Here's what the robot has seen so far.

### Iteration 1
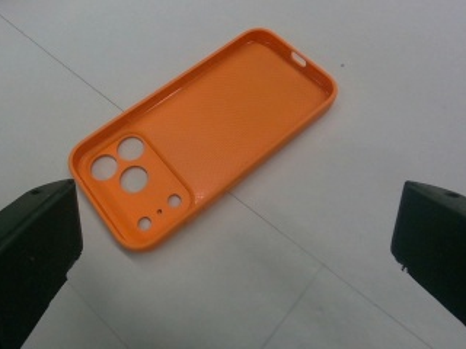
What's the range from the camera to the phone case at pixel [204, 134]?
19.0 centimetres
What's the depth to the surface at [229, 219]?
17.3 centimetres
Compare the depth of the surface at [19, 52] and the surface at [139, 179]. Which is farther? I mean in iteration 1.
the surface at [19, 52]

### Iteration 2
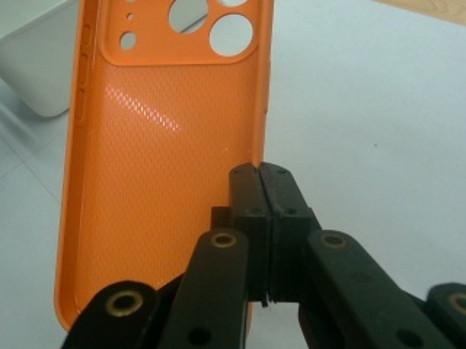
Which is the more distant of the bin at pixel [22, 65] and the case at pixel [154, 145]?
the bin
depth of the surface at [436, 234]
21.4 centimetres
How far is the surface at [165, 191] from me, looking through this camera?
14.8 centimetres
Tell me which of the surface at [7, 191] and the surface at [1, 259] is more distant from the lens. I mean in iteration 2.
the surface at [7, 191]
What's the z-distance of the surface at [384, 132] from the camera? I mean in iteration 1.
19.2 centimetres
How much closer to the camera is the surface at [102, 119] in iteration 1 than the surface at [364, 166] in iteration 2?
5.3 centimetres
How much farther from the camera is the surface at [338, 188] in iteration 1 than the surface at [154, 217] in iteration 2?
3.2 centimetres
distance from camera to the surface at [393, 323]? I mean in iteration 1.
15.4 centimetres
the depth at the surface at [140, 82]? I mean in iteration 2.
15.9 centimetres
